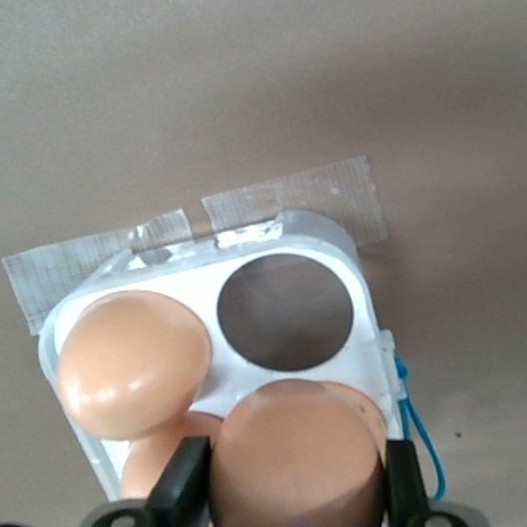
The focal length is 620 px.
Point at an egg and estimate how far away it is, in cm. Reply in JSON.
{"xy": [136, 356], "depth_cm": 17.3}
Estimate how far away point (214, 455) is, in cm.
15.4
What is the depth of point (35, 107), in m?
0.195
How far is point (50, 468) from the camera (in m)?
0.242
